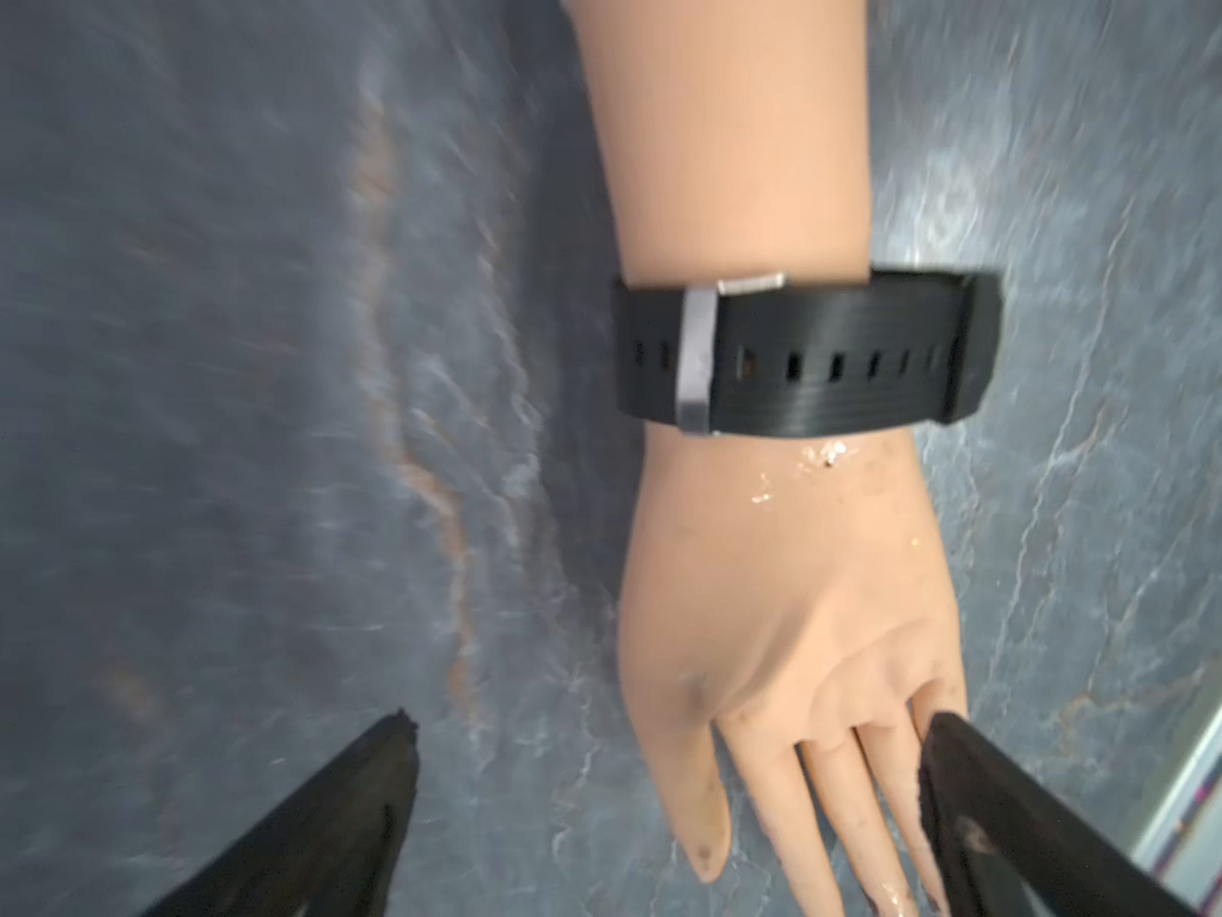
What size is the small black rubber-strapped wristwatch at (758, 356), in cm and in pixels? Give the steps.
Physical size ≈ 7.2 cm
Edge pixels: (616, 361), (997, 350)
Apparent size = sqrt((997 - 616)^2 + (361 - 350)^2) = 381 px
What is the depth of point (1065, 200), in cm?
14.0
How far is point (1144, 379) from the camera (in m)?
0.153
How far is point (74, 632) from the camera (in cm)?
15.3
